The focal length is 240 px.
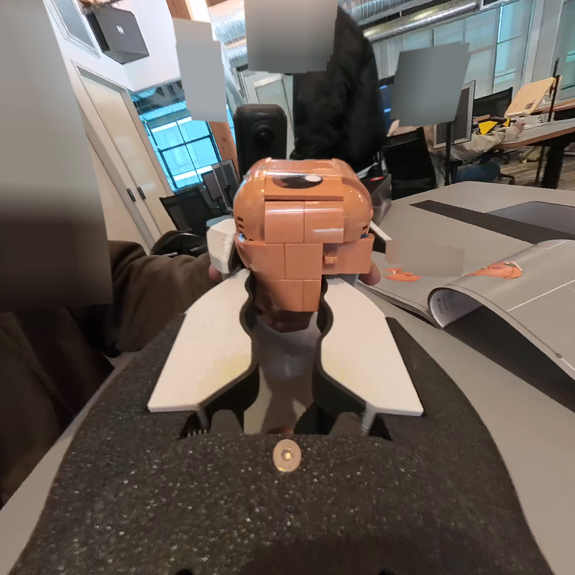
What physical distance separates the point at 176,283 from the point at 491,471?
33.4 cm

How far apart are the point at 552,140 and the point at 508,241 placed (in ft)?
7.309

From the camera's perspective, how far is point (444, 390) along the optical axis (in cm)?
6.8

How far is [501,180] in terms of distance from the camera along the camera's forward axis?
10.780ft

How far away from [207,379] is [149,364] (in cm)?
1.9

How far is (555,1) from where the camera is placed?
14.422 ft

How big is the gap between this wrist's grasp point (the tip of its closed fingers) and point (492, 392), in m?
0.166

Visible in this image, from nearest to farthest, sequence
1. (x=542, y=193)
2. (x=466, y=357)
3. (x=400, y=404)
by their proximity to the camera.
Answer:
(x=400, y=404) < (x=466, y=357) < (x=542, y=193)

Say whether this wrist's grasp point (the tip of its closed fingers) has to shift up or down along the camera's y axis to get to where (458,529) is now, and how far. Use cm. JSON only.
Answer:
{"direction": "down", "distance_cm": 5.0}

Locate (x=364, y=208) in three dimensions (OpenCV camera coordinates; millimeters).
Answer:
(33, -34, 104)

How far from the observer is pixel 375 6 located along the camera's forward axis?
3826 mm

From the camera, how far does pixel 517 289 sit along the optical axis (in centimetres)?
18.0

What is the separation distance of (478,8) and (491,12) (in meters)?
0.671

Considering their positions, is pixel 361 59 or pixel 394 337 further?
pixel 361 59

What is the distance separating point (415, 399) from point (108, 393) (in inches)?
3.24

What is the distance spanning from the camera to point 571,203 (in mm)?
386

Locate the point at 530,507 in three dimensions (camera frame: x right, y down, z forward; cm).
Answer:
(11.8, 10.7, 11.7)

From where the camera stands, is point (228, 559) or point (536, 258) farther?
point (536, 258)

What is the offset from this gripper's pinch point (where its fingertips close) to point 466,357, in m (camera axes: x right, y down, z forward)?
(0.146, 0.066, 0.052)

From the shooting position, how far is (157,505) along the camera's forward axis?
1.68 inches

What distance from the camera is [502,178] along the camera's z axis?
326.8 cm

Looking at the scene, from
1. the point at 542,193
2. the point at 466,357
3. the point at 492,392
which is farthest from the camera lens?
the point at 542,193

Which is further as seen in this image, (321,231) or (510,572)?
(321,231)

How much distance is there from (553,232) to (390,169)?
2.271m

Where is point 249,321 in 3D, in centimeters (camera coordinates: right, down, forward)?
(-1.6, 1.4, 10.3)

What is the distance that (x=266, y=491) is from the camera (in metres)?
0.045

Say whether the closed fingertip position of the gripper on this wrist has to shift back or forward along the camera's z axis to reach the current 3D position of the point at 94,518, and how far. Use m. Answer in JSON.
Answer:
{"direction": "back", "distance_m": 0.103}
